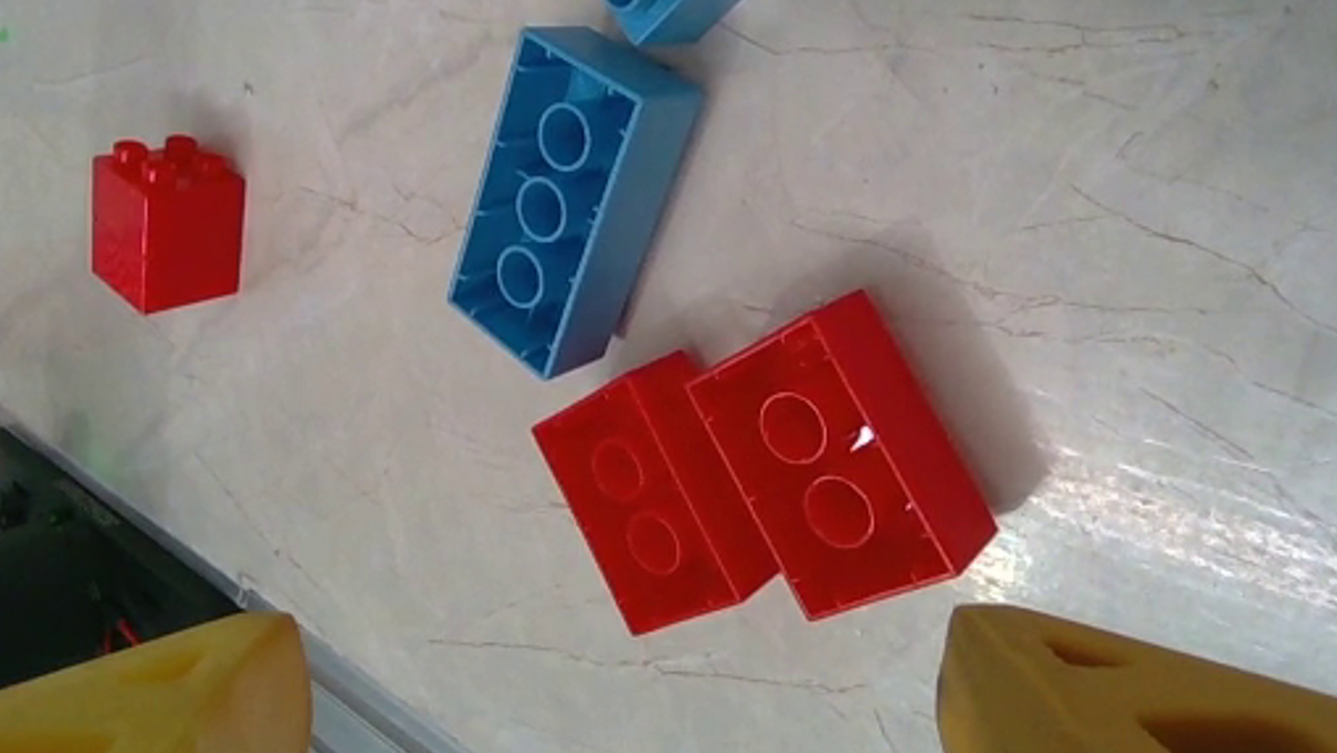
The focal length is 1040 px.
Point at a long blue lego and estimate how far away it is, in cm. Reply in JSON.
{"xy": [596, 117], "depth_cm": 19.4}
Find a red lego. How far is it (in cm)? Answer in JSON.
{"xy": [169, 206], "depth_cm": 29.2}
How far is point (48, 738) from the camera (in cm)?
7.0
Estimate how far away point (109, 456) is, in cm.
41.2
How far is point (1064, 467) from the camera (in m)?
0.172
